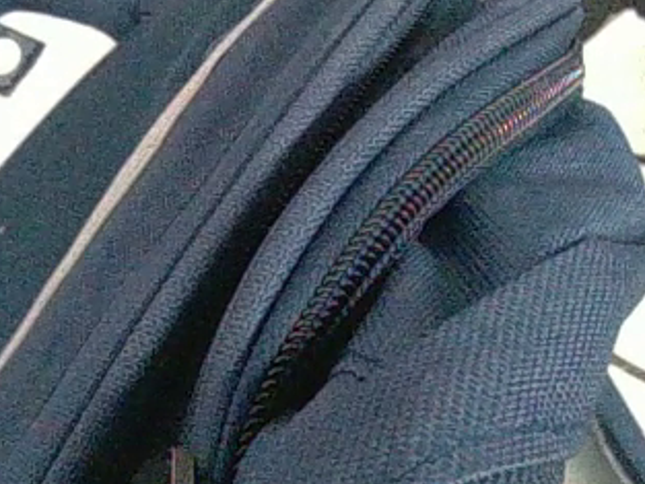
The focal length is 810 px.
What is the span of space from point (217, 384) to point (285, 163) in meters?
0.038

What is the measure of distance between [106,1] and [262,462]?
278 mm

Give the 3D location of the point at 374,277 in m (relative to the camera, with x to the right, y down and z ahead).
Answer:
(0.006, 0.004, 0.105)

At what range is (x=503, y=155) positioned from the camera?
0.370 ft

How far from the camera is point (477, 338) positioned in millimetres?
88

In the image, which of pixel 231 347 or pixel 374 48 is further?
pixel 374 48

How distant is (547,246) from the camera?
0.101 meters

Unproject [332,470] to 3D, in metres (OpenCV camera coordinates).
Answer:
(0.001, 0.022, 0.080)

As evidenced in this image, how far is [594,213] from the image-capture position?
106 millimetres

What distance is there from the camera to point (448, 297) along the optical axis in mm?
104

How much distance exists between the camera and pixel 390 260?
0.346 ft

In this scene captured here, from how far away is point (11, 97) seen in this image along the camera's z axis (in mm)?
294

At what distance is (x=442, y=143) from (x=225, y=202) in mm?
33

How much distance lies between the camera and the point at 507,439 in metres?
0.083

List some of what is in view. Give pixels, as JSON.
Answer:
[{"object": "bag", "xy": [75, 260]}]

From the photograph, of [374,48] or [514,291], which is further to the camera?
[374,48]

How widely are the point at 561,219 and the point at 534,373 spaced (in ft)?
0.085
